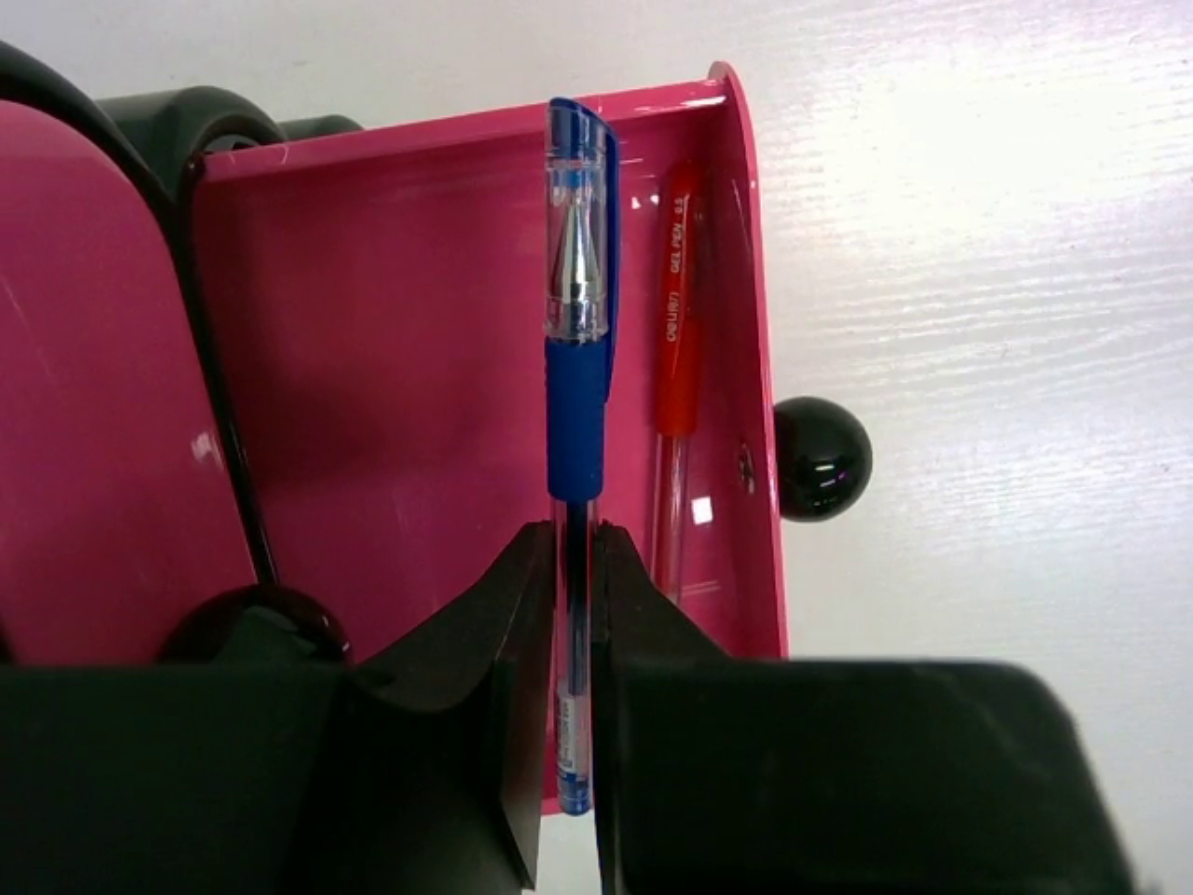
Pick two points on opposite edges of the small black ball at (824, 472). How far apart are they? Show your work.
Physical size ≈ 2.9 cm
Endpoints: (820, 398), (828, 519)
Size in pixels = sqrt((828 - 820)^2 + (519 - 398)^2) = 121 px
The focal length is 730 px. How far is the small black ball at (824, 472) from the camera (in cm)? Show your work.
Depth = focal length * physical size / size in pixels = 730 * 2.9 / 121 = 17.5 cm
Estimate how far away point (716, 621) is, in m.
0.196
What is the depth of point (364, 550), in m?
0.197
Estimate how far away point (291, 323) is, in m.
0.176
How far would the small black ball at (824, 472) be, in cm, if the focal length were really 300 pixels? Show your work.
Depth = focal length * physical size / size in pixels = 300 * 2.9 / 121 = 7.2 cm
